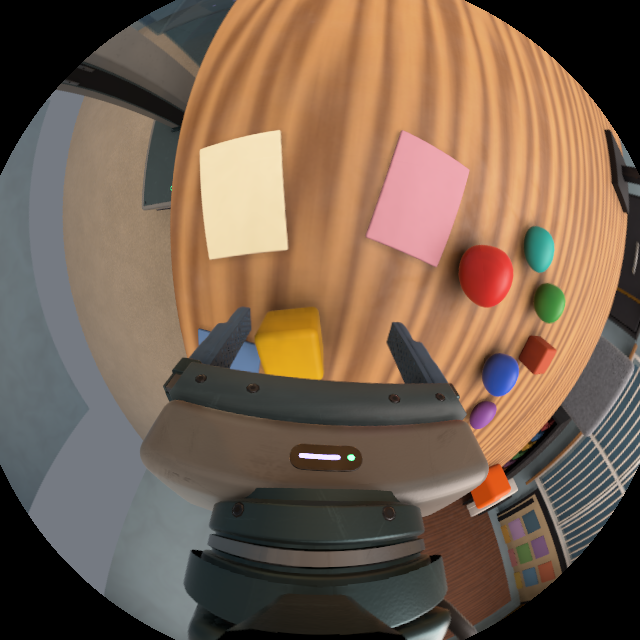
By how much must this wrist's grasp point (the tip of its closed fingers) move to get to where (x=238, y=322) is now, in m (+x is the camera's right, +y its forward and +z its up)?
(-0.055, -0.030, 0.003)

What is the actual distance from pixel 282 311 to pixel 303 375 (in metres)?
0.062

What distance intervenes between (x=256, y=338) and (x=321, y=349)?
5.6cm

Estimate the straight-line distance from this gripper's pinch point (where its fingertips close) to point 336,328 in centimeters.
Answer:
5.1

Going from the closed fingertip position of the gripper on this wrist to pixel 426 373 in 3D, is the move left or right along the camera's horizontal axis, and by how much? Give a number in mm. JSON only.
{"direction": "right", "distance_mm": 58}

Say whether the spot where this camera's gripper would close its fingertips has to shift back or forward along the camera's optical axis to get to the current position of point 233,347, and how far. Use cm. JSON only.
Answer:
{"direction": "back", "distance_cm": 3.7}

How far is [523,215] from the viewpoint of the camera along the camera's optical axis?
145 mm

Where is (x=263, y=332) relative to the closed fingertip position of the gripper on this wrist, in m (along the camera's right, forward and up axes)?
(-0.045, -0.003, -0.005)

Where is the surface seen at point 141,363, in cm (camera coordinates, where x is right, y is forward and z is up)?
(-139.7, 121.7, -34.1)

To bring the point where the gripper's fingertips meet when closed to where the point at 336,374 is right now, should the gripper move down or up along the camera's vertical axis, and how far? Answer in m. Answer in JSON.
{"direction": "down", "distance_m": 0.059}

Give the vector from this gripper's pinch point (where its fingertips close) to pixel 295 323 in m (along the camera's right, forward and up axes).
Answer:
(-0.020, 0.005, 0.002)

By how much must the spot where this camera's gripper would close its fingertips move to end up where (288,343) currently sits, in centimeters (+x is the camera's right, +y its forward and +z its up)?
(-2.5, -0.5, -1.3)

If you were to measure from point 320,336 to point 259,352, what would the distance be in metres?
0.055

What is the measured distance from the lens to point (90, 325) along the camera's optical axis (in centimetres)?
107.2

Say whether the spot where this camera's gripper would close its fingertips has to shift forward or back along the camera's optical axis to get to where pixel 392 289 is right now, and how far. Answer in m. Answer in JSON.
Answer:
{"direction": "forward", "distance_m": 0.029}

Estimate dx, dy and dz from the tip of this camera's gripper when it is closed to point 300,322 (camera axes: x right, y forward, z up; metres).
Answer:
(-0.016, 0.005, 0.002)

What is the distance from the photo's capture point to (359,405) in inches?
2.61

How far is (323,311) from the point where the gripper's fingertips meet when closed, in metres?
0.042

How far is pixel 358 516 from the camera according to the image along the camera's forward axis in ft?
0.092

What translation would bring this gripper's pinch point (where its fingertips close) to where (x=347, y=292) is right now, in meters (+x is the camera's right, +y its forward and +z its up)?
(0.025, 0.031, 0.030)
